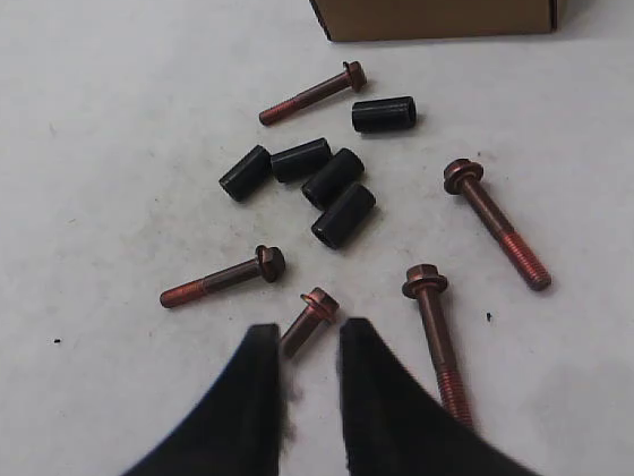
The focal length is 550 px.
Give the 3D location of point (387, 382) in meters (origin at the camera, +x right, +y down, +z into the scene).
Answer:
(0.012, 0.025, 0.098)

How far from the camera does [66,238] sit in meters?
0.374

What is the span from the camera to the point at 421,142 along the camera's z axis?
0.993ft

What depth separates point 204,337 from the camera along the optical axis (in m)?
0.287

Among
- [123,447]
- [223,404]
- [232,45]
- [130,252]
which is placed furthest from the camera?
[232,45]

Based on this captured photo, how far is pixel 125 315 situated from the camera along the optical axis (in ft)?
1.035

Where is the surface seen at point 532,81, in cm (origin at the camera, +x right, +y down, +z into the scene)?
(11.5, -8.4, 29.7)

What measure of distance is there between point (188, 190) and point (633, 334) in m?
0.254

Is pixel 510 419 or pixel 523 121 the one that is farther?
pixel 523 121

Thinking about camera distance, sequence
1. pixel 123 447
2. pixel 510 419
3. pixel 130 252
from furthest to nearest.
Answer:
1. pixel 130 252
2. pixel 123 447
3. pixel 510 419

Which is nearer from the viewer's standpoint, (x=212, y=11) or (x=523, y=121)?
(x=523, y=121)

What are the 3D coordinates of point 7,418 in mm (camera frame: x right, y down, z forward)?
(-169, 98, 306)

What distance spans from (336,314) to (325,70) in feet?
0.593

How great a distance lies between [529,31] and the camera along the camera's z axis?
1.021 feet

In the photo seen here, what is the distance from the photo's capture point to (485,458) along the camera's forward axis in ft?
0.252

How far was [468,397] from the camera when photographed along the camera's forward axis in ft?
0.730

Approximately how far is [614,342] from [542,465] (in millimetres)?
53

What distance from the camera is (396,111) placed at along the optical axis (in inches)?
11.73

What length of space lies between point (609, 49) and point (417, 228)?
0.454 feet

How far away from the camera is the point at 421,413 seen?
88 millimetres

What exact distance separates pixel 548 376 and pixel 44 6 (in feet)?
2.123

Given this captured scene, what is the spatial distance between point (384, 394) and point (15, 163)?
17.77 inches

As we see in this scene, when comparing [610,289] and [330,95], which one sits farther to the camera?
[330,95]
